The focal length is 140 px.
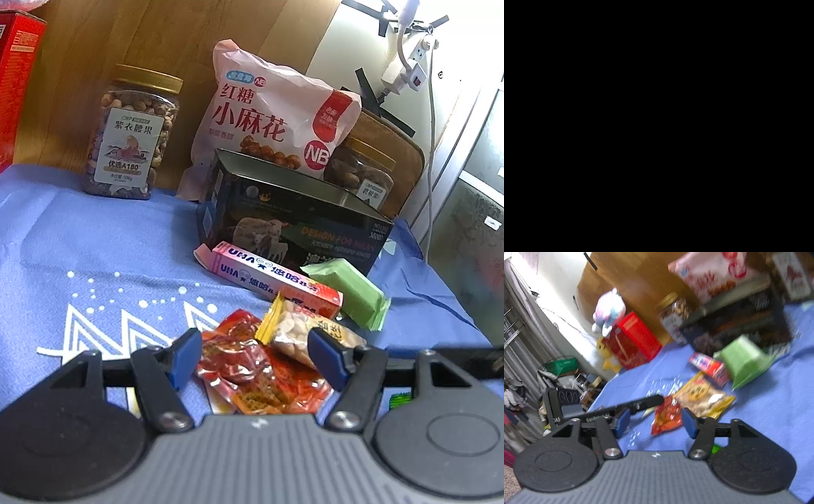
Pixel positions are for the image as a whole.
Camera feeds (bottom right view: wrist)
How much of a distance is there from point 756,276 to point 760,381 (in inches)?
8.99

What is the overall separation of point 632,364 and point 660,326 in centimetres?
20.8

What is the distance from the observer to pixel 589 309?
680 millimetres

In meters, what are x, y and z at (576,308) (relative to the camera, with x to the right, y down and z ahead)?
(-0.503, -0.429, 0.739)

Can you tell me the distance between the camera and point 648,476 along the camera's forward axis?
0.135ft

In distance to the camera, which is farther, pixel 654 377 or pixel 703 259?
pixel 654 377

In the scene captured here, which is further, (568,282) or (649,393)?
(568,282)

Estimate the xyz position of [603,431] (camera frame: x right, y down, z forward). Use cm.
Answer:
(-3.0, 3.1, 7.4)

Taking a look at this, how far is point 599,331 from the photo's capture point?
56.0 cm

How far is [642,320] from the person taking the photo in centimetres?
57.6

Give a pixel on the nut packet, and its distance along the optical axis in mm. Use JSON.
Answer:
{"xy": [703, 397], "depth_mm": 181}

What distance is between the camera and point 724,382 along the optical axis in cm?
18.3

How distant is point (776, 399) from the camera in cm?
10.9

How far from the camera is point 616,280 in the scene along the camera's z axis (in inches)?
18.51

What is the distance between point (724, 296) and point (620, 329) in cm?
37.3

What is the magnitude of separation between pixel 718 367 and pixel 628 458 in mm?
166

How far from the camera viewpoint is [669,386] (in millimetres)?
296

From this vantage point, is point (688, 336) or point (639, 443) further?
point (688, 336)

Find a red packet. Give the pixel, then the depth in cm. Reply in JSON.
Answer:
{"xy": [667, 418], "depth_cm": 21.6}
